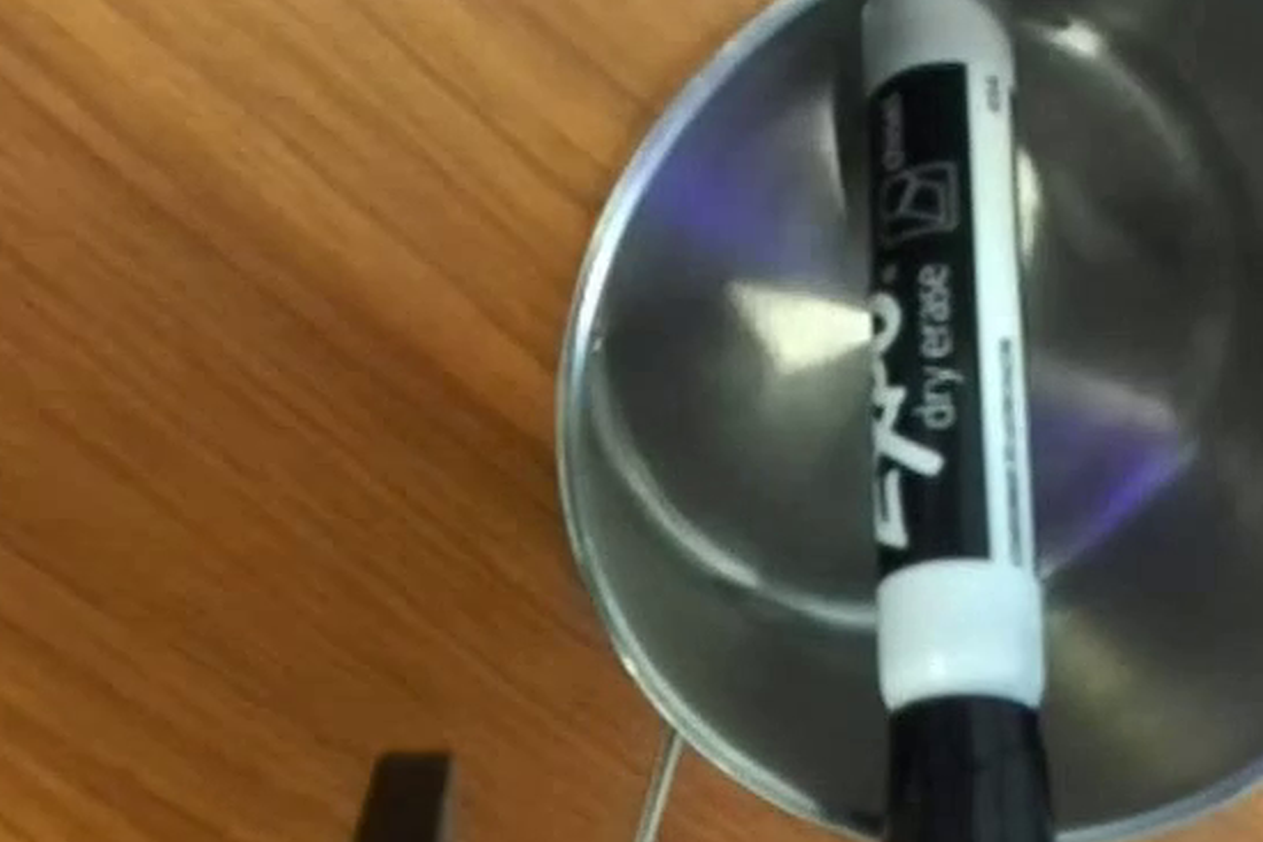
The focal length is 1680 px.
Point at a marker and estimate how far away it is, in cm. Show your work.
Position in the image: (958, 606)
Edges: (875, 485), (1027, 477)
Apparent size = √((1027 - 875)² + (485 - 477)²) = 152 px
Real size ≈ 1.6 cm
Depth = focal length × real size / apparent size = 1680 × 1.6 / 152 = 17.7 cm
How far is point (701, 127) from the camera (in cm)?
21.8
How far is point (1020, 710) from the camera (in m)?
0.174
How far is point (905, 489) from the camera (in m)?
0.182
